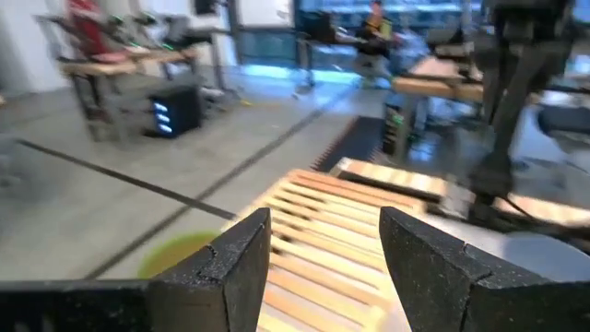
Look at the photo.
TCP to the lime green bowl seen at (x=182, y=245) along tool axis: 21.8 centimetres
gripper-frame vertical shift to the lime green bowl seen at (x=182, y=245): Down by 16.1 centimetres
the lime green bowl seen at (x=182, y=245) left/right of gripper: Left
